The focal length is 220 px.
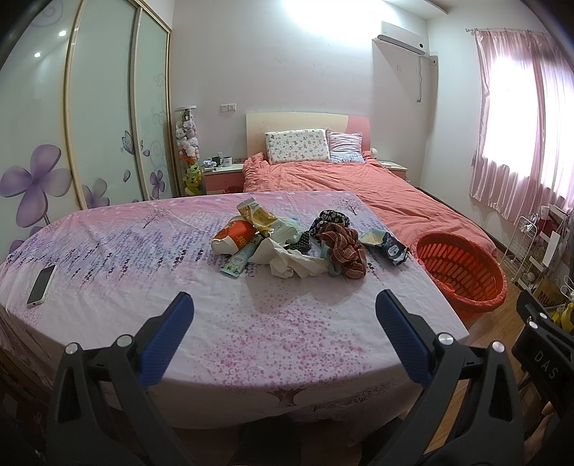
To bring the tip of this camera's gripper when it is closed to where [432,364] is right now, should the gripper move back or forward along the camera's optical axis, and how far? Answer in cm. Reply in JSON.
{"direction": "back", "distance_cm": 7.2}

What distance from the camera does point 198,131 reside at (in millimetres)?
2107

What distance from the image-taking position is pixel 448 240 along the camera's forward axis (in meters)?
0.477

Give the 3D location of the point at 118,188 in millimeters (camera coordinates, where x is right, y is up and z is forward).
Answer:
(-1135, 316, 1160)

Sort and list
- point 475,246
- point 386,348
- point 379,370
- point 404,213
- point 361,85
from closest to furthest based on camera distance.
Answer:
point 379,370, point 386,348, point 475,246, point 404,213, point 361,85

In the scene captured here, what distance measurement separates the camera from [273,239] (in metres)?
0.342

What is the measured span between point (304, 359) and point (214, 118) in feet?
8.045

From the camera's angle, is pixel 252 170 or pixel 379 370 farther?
pixel 252 170

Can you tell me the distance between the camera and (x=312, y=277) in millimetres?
343

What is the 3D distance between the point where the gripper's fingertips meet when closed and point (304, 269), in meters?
0.208

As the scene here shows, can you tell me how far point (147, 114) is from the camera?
141.4cm

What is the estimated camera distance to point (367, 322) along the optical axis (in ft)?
0.859

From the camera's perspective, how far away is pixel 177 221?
1.680 feet

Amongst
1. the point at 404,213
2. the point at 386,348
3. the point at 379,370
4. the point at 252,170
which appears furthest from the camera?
the point at 252,170

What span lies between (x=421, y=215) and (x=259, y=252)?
1.199m

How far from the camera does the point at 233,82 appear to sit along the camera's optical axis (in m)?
1.907

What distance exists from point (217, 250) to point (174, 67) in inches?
98.46

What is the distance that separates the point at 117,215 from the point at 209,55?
2.202 meters

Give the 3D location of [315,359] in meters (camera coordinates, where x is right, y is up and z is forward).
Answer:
(0.034, -0.142, 0.219)

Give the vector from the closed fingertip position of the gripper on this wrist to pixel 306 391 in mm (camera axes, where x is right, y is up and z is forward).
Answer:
(23, -141, 69)

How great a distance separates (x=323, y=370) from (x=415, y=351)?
0.171 meters

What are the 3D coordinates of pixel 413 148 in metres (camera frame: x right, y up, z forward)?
(1.835, 1.228, 2.609)

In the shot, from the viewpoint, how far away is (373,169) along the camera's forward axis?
2.017m

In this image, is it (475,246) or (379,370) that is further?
(475,246)

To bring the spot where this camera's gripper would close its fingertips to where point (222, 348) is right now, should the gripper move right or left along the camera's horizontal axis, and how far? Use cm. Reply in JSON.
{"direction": "left", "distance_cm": 7.4}

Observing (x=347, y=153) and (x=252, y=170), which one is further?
(x=347, y=153)

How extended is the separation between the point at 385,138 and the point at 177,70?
2660 millimetres
